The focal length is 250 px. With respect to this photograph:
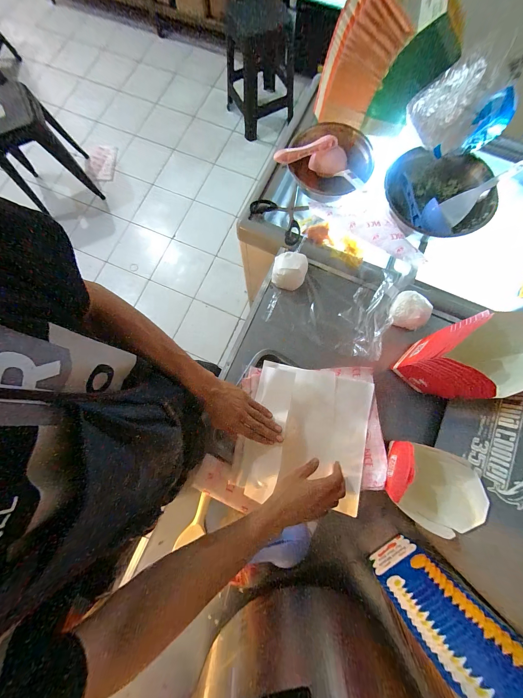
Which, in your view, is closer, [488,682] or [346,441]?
[488,682]

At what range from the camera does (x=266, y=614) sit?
0.428 m

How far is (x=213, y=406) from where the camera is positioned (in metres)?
0.454

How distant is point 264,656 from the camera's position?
378mm

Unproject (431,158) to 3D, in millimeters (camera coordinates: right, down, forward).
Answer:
(398, -448, 581)

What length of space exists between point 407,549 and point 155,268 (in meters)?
1.637

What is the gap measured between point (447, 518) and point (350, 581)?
22.3cm

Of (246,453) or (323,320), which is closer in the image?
(246,453)

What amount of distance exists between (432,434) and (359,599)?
13.44 inches

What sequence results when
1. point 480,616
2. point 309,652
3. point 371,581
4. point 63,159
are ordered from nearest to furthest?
point 480,616, point 309,652, point 371,581, point 63,159

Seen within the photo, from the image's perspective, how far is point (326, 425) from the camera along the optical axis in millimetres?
536

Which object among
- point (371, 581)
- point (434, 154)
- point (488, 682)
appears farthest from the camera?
point (434, 154)

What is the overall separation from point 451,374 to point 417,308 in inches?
7.76

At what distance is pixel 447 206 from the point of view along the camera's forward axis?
0.617 m

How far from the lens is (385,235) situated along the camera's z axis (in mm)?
594

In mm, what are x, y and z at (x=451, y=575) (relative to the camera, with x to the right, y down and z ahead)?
(298, 355, 394)

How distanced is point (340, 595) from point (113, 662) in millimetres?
392

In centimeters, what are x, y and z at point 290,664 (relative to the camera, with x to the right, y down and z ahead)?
(4.2, 46.0, 36.5)

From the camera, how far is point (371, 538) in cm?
52.7

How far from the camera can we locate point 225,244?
58.49 inches

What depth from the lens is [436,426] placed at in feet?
1.758

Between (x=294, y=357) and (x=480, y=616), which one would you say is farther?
(x=294, y=357)

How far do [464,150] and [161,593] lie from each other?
0.967m
